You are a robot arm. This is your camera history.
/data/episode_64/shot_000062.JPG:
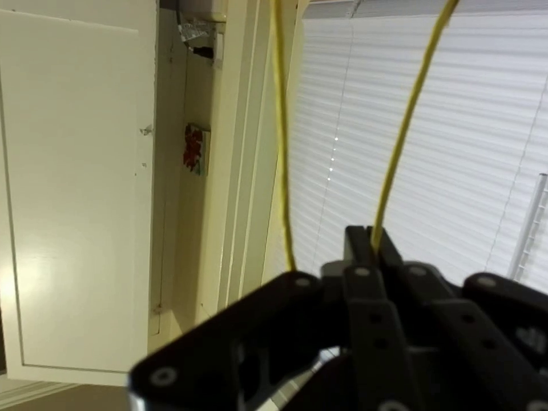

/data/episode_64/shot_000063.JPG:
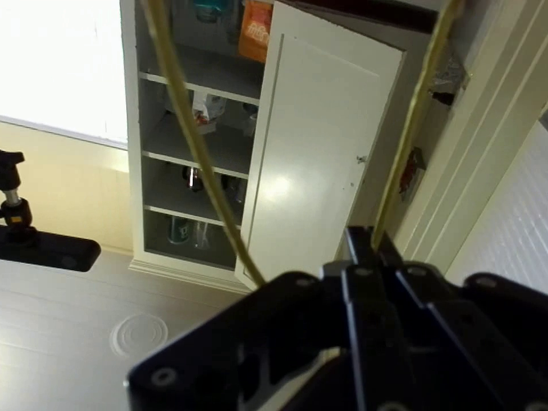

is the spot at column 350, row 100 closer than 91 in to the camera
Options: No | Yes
Yes
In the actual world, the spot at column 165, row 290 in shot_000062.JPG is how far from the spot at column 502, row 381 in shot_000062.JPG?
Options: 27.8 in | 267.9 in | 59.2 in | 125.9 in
59.2 in
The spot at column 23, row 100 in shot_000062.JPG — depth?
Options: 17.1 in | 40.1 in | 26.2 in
40.1 in
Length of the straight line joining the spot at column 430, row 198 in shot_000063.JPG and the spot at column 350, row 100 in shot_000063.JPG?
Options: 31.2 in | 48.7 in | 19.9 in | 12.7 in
12.7 in
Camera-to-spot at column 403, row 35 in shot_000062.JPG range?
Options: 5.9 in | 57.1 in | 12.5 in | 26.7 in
26.7 in
